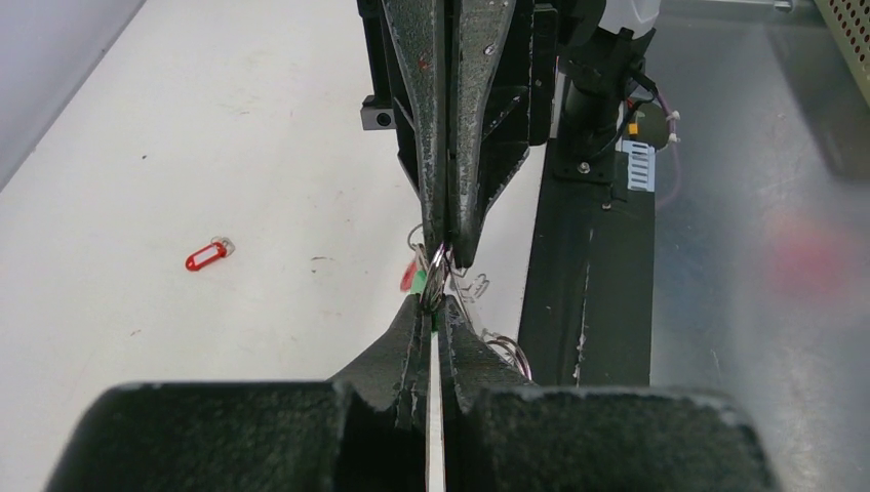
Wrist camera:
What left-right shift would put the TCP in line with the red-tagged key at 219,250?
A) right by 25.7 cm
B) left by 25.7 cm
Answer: B
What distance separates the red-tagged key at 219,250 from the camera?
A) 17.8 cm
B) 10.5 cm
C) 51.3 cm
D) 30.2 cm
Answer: C
